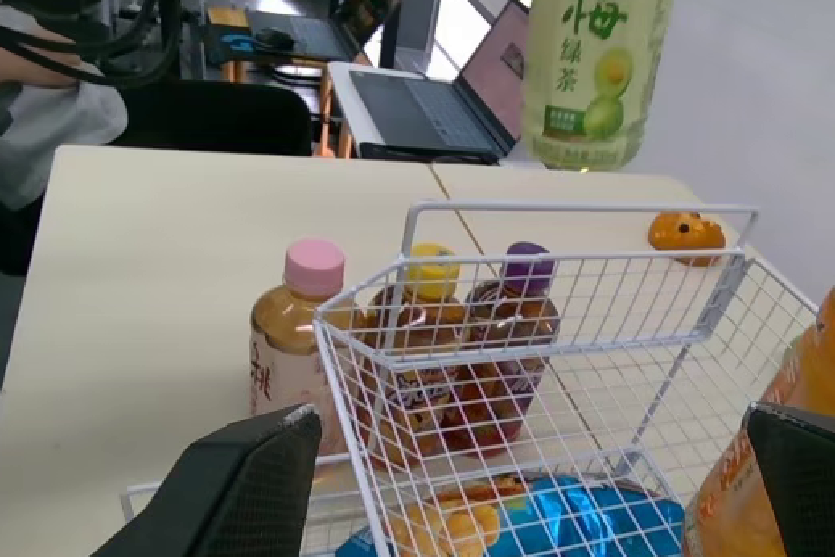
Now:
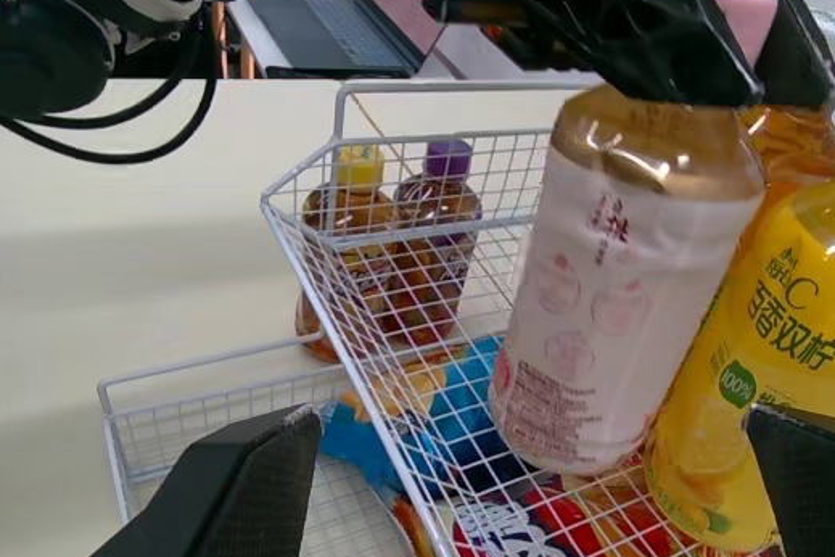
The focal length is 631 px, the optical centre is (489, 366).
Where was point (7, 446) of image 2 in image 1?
[27, 542]
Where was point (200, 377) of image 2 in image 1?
hidden
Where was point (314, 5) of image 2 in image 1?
[413, 87]
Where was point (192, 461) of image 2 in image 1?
on the gripper
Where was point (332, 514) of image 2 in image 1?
out of view
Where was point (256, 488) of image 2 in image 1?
on the gripper
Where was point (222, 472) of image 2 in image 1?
on the gripper
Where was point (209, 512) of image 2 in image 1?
on the gripper
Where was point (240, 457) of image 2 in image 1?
on the gripper
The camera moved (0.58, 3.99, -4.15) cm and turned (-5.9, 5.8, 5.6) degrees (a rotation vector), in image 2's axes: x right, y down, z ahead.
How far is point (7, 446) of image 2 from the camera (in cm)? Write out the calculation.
In image 1: (27, 542)
Lens distortion: small
Without the rotation = (27, 542) rotated by (5.9, -5.8, -5.6) degrees = (-46, 535)
Parallax in y = 535 − 446 = 89 px
Pixels from centre = 535 − 366 = 169 px
Depth = (focal length × move down − pixels from centre × move ahead) / parallax = (631 × 3.99 − 169 × (-4.15)) / 89 = (2517.69 − (-701.35)) / 89 = 3219.04 / 89 = 36.2 cm
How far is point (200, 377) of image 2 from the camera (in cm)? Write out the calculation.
In image 1: hidden, so can't triangulate
Estimated depth ≈ 42.1 cm
